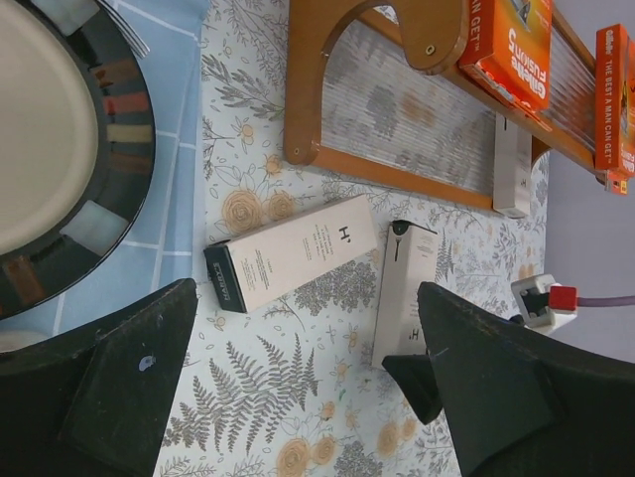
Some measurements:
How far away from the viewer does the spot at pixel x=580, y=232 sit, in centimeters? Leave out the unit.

80

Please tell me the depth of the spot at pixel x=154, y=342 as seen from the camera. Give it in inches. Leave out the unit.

4

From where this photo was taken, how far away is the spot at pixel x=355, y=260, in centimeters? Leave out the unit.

43

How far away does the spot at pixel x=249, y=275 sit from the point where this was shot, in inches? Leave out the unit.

12

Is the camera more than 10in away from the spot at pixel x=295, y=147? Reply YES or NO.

YES.

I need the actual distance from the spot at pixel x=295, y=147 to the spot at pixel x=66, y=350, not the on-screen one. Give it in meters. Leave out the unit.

0.29

